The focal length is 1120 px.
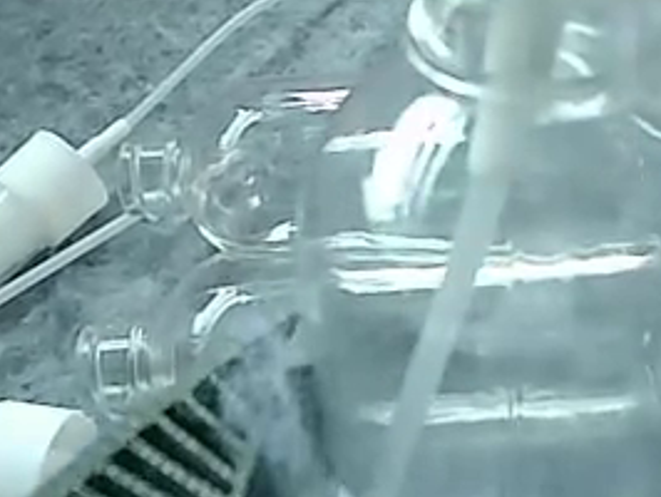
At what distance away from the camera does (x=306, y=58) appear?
29.7cm

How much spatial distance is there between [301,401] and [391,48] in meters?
0.192

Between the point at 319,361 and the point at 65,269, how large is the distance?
151 mm

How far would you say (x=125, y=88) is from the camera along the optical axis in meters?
0.298

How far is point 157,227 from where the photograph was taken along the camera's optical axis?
0.263 meters

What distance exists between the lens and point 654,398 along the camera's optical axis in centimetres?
11.1

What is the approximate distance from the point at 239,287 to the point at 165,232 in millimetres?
26

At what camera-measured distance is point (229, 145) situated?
0.278 metres

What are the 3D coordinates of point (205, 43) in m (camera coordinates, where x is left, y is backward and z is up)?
(0.033, -0.288, 0.053)

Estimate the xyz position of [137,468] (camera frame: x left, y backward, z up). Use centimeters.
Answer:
(1.8, -10.7, -2.0)

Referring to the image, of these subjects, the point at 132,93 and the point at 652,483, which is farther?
the point at 132,93

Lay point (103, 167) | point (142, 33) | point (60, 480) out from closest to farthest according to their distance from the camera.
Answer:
point (60, 480) → point (103, 167) → point (142, 33)

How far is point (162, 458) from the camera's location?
109 mm

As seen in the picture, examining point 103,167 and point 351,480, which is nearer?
point 351,480

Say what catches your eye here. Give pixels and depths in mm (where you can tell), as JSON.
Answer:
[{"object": "thin tube", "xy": [441, 314]}, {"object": "bottle", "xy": [565, 391], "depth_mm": 112}]

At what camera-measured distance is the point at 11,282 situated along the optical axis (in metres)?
0.253

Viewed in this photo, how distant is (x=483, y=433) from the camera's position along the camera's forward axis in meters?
0.115
